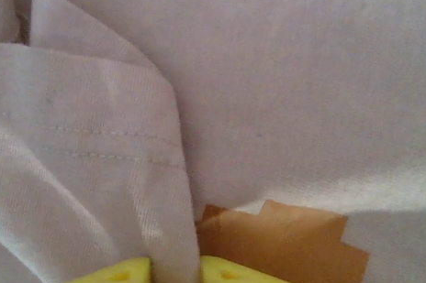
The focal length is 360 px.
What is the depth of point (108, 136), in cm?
9.6
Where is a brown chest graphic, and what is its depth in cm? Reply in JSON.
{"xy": [281, 245], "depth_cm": 9.6}
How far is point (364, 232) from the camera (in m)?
0.090
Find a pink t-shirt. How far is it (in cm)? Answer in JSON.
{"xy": [108, 151], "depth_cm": 9.5}
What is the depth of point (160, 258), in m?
0.088
